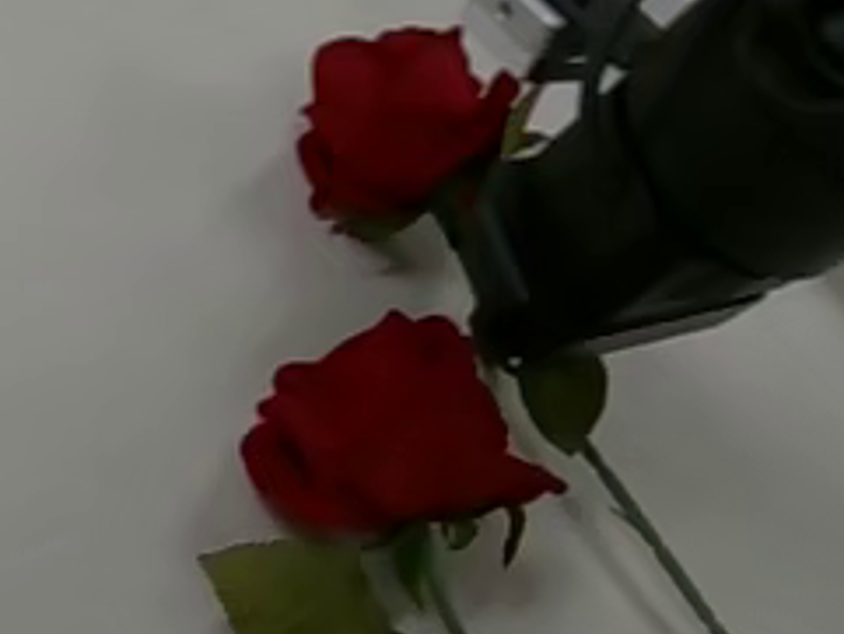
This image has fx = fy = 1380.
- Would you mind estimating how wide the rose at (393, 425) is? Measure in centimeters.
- 7.8cm
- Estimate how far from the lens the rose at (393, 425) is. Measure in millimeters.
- 413mm
